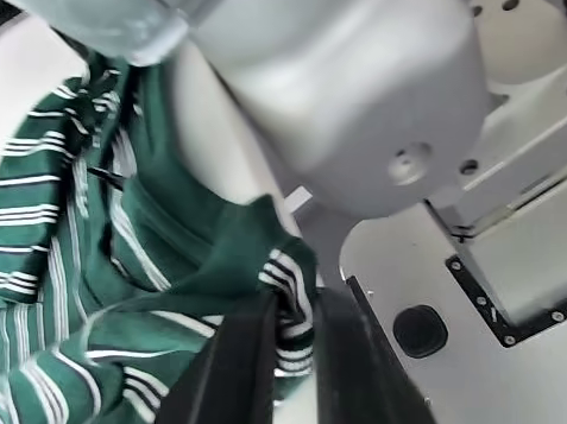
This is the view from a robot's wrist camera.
Q1. Need depth of the spot at (39,173) from the camera. Answer in centimeters. A rough figure will do. Format: JSON
A1. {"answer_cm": 23}

Q2. need distance the spot at (32,163) to the spot at (278,1)
Answer in centimeters. A rough figure will do. Format: JSON
A2. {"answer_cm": 21}

Q3. Which is at less depth: the spot at (32,163) or the spot at (363,59)? Format: JSON
A3. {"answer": "spot at (363,59)"}

Q4. Kindly provide the distance between the spot at (363,59) and the spot at (366,381). Answer in centimeters. A rough figure will do. Format: JSON
A4. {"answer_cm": 8}

